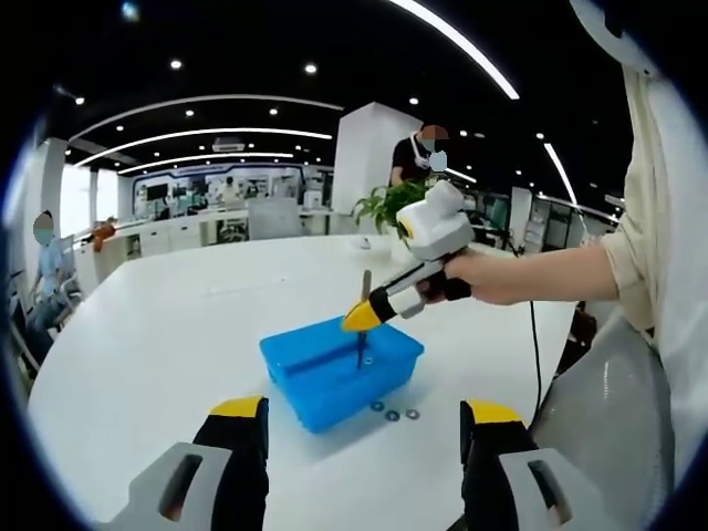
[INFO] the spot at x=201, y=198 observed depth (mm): 3921
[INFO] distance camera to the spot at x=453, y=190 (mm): 217
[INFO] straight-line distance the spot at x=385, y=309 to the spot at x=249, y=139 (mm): 5644
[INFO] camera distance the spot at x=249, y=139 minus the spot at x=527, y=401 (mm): 3713
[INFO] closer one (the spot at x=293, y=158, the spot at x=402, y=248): spot at x=402, y=248
